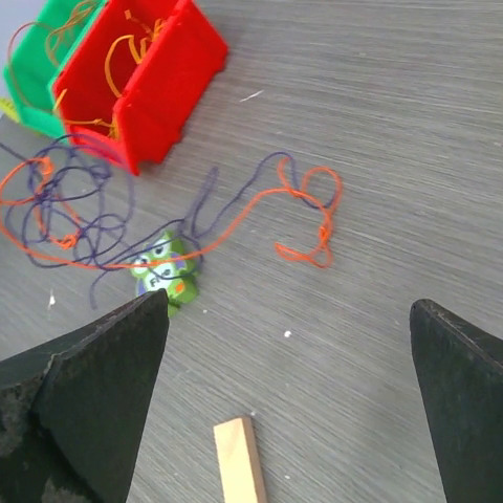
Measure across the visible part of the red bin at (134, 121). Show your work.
Real size ≈ 13.5 cm
Opposite edges: (81, 40), (193, 108)
Size in the image = √((193 − 81)² + (108 − 40)²) = 131 px
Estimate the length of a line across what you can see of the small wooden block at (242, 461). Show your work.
Real size ≈ 2.8 cm
Opposite edges: (219, 466), (258, 458)
Size in the image = √((258 − 219)² + (466 − 458)²) = 40 px
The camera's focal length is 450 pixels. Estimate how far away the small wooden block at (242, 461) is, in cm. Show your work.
Depth = focal length × real size ÷ size in the image = 450 × 2.8 ÷ 40 = 31.5 cm
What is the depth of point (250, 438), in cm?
31.6
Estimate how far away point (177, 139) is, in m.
0.461
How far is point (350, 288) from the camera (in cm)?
33.1
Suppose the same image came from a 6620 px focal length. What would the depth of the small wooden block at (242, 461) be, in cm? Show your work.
Depth = focal length × real size ÷ size in the image = 6620 × 2.8 ÷ 40 = 463.4 cm
